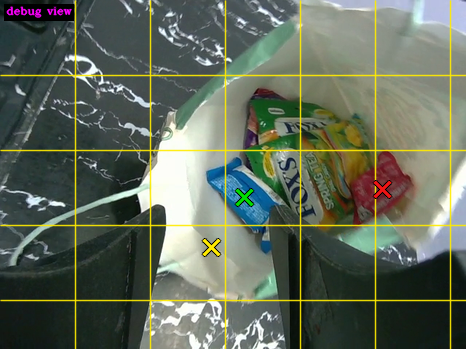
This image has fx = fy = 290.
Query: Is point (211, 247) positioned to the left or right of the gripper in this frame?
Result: left
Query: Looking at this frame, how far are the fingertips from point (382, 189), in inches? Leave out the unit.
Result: 9.3
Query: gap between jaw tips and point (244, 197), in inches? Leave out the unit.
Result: 6.0
